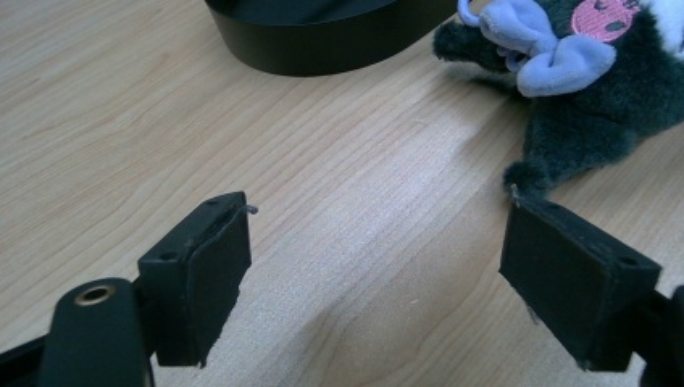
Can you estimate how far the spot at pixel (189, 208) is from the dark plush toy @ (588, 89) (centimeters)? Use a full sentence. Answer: Measured in 3D, the distance from the dark plush toy @ (588, 89) to the spot at pixel (189, 208) is 16.4 cm.
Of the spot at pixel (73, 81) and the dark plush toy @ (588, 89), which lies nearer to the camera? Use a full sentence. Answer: Of the spot at pixel (73, 81) and the dark plush toy @ (588, 89), the lower depth value goes to the dark plush toy @ (588, 89).
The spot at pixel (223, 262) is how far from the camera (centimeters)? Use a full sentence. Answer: From the lens, the spot at pixel (223, 262) is about 8.1 cm away.
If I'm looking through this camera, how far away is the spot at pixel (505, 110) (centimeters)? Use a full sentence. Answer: Measured from the camera, the spot at pixel (505, 110) is 16.2 cm away.
